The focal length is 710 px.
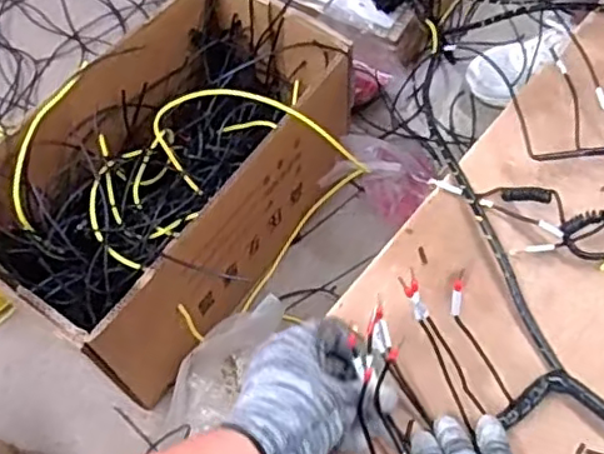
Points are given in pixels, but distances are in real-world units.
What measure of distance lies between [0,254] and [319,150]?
0.343m

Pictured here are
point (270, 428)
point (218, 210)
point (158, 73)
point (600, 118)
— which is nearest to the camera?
point (270, 428)

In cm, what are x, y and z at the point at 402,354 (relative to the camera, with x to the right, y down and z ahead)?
(7.5, 9.5, 53.6)

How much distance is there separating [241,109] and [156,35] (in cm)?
13.0

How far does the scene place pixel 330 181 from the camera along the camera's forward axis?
849 millimetres

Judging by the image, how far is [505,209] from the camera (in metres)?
0.561

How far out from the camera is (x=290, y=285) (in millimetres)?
873

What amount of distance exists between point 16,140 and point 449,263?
42.3 cm

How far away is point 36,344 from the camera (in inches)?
32.81

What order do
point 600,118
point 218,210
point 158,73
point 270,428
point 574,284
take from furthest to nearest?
1. point 158,73
2. point 218,210
3. point 600,118
4. point 574,284
5. point 270,428

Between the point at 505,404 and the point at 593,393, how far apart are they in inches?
2.50

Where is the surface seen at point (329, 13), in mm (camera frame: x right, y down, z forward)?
(37, -283, 921)

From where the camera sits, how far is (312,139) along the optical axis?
0.760 meters

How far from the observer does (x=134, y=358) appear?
0.661m

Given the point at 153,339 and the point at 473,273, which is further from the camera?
the point at 153,339

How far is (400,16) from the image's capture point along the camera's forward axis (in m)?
0.917

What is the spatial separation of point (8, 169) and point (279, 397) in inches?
16.62

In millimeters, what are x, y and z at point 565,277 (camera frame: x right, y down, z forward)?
(204, 38, 542)

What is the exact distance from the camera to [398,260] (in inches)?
21.70

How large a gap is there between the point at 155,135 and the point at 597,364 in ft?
1.602

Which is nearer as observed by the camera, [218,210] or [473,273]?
[473,273]

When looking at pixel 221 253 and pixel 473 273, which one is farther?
pixel 221 253

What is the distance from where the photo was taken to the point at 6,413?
81.5 centimetres
